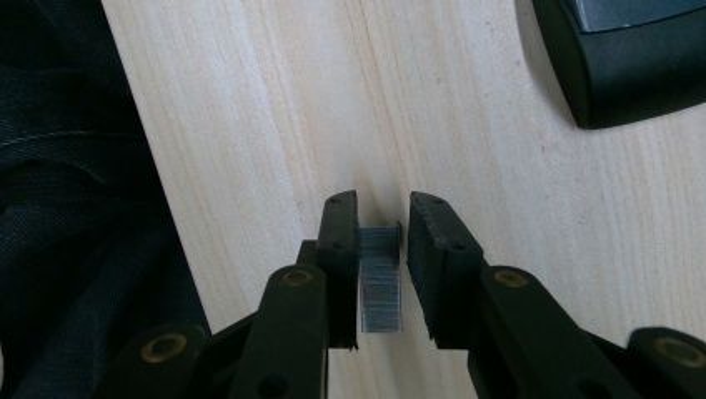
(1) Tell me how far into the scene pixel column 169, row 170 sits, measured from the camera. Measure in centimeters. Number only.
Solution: 12.2
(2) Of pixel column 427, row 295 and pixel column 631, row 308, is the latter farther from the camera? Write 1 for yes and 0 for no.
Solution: 1
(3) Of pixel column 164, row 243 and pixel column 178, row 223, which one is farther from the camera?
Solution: pixel column 164, row 243
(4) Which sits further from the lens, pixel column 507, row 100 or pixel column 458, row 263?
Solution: pixel column 507, row 100
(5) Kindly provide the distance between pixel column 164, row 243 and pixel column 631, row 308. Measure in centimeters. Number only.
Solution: 17.3
